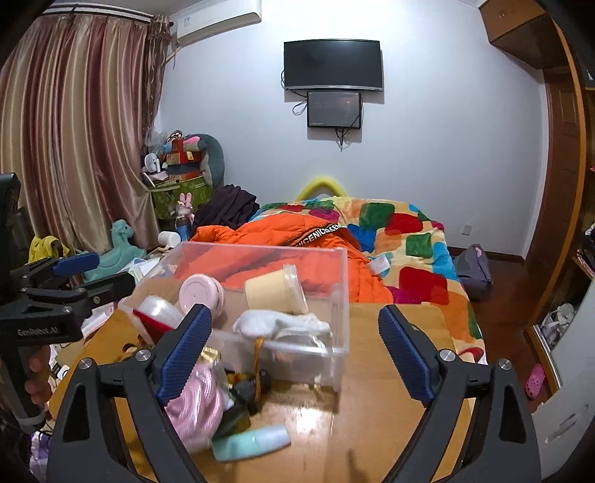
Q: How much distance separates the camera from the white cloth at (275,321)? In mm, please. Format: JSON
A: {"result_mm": 195}
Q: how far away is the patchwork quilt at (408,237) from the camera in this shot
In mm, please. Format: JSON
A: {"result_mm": 730}
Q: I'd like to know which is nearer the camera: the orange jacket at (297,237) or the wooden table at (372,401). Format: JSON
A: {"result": "wooden table"}
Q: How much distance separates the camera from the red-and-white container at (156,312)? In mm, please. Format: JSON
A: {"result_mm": 217}
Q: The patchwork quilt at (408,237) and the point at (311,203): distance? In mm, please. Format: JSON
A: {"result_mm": 574}
